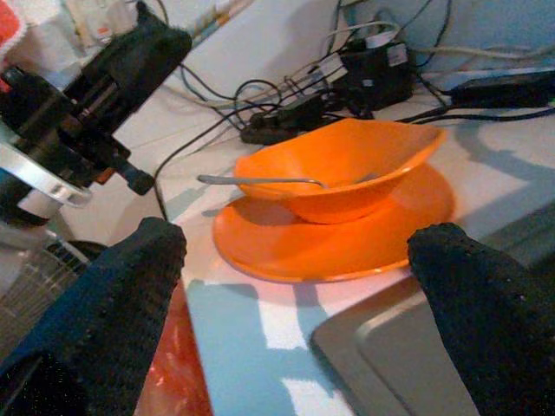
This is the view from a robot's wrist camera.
<question>How far away from the viewer does the surface at (282, 353) sit?
A. 0.311 m
B. 0.142 m
C. 0.210 m</question>
<answer>C</answer>
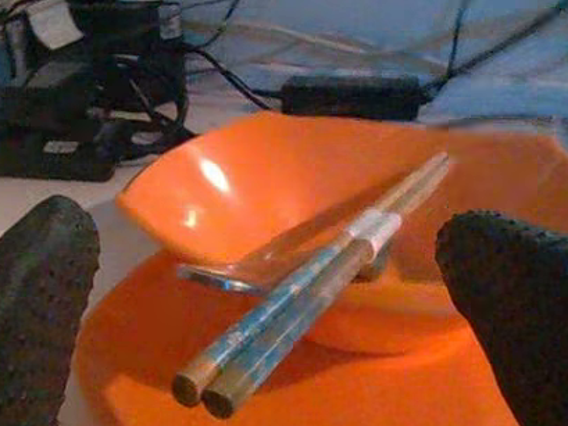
<question>How far away from the viewer does the surface at (438, 253) sit?
A. 0.073 m
B. 0.110 m
C. 0.168 m</question>
<answer>B</answer>
